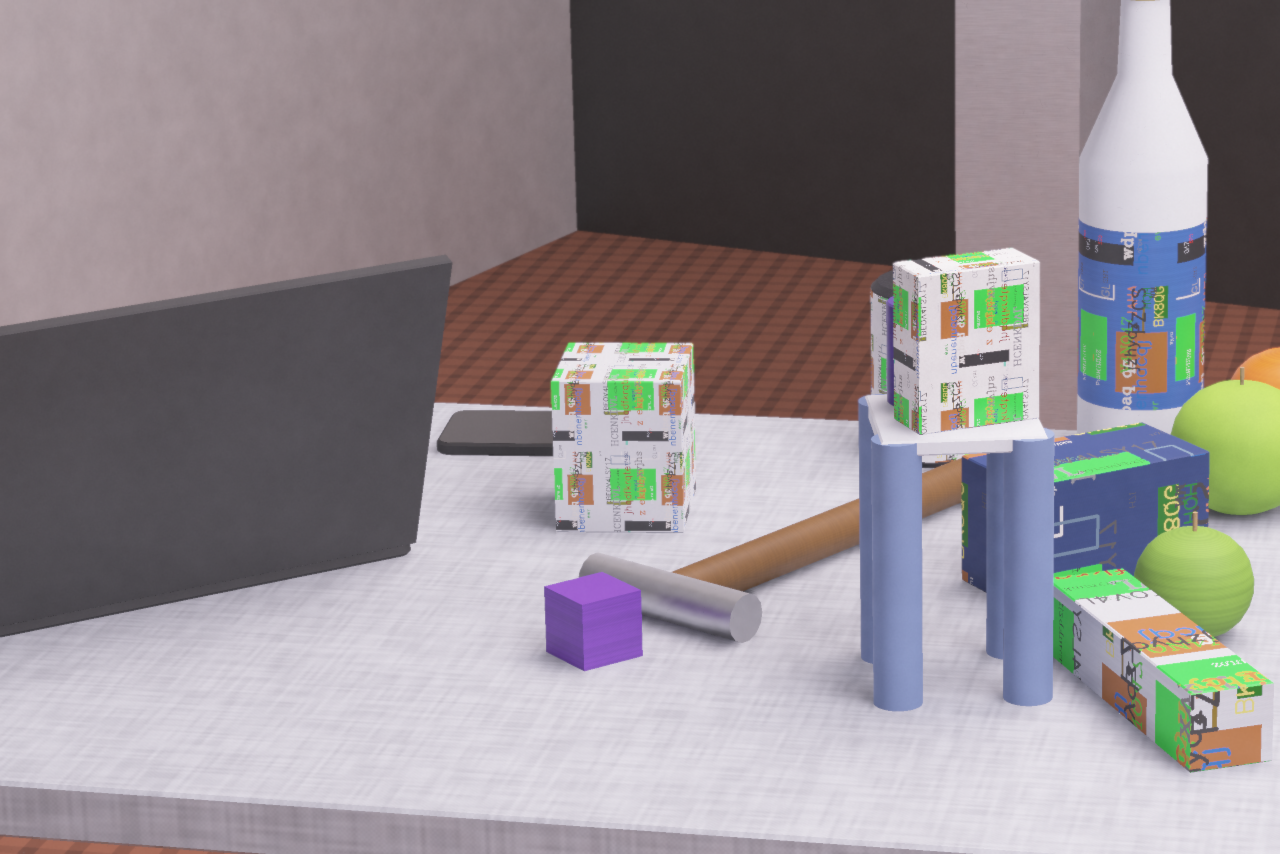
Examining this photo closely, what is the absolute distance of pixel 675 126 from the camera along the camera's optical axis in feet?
20.03

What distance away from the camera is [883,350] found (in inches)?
89.07

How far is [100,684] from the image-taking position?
1955mm

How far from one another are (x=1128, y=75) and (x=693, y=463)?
1.131ft

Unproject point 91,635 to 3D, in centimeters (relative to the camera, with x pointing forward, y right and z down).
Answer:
(202.7, -29.8, 11.3)

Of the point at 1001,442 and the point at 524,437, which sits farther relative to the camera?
the point at 524,437

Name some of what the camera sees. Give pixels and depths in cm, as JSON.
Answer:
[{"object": "laptop", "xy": [215, 440], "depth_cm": 202.2}, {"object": "box", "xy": [966, 340], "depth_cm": 185.4}]

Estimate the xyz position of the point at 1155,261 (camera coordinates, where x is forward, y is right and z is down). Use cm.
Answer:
(221.0, 30.5, -9.8)

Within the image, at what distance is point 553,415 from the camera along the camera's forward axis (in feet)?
7.06

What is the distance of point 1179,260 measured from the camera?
221.5cm

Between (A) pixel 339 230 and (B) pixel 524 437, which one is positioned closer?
(B) pixel 524 437

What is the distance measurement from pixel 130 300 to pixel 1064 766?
3.53 m

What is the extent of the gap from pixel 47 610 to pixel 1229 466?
0.67m

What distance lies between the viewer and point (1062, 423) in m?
3.52

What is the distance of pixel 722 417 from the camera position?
2.38 metres

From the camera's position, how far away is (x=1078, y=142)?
343.7 centimetres

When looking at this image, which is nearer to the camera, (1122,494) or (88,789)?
(88,789)

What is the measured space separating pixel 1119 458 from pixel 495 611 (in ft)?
1.15
